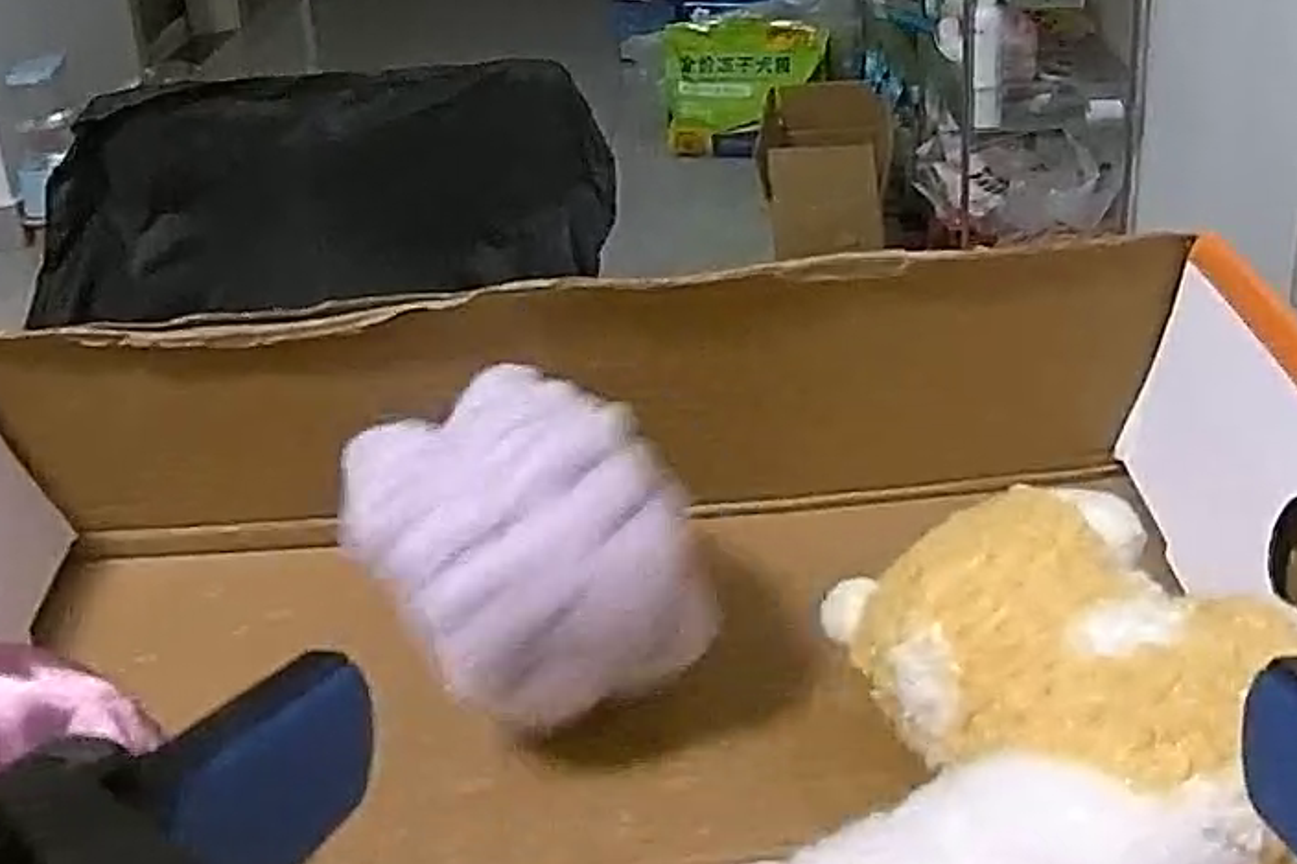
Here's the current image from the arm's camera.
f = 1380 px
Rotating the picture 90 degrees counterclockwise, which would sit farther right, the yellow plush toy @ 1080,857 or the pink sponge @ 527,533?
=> The yellow plush toy.
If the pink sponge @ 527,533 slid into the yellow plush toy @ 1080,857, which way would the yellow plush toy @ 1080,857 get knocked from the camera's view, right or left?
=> Right.
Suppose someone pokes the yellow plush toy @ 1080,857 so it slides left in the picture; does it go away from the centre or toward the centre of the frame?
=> Toward the centre.
